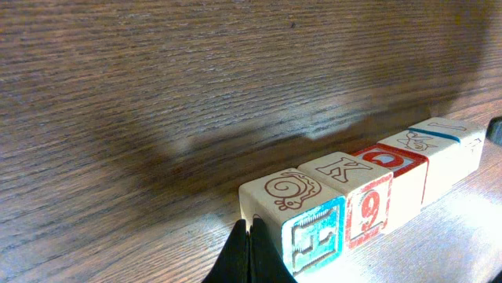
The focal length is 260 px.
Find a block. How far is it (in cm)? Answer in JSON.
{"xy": [356, 177], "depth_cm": 10.6}
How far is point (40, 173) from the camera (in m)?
0.07
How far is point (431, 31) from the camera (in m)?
0.15
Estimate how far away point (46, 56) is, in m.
0.07
